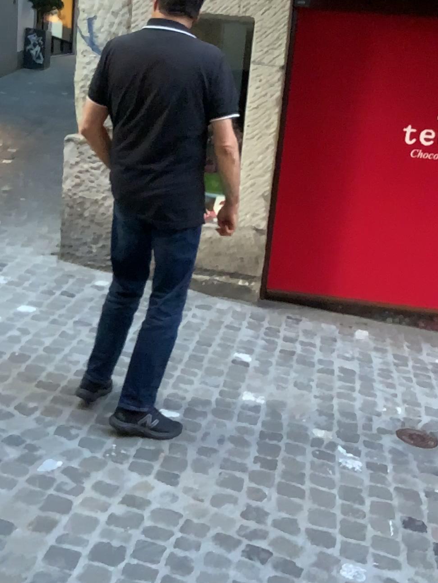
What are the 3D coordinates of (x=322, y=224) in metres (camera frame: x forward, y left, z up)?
(4.72, -0.67, 0.44)

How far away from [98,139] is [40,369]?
111 cm

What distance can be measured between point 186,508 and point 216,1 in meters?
3.13

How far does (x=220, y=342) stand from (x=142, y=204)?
1.44 m

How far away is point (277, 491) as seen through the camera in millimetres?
2581

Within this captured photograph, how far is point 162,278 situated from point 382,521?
46.1 inches

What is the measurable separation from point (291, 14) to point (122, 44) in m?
2.14

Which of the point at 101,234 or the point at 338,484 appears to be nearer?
the point at 338,484

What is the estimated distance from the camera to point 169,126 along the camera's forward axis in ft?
8.16

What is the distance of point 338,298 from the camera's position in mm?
4812

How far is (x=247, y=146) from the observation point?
14.9ft

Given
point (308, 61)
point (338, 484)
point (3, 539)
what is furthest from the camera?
point (308, 61)

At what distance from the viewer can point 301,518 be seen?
244cm

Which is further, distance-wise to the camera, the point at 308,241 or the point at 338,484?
the point at 308,241

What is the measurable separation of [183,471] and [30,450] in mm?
541

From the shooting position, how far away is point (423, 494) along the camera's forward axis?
2.74 m

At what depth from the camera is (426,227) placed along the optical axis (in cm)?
464

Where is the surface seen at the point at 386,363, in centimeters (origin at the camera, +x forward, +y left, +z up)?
(405, -93, -40)

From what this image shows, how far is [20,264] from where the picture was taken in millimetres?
4562

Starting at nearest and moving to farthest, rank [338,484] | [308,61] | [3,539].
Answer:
[3,539], [338,484], [308,61]

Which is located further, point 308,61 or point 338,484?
point 308,61

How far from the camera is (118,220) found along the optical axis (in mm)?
2763

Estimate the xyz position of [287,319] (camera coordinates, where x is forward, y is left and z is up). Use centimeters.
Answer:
(449, -43, -17)
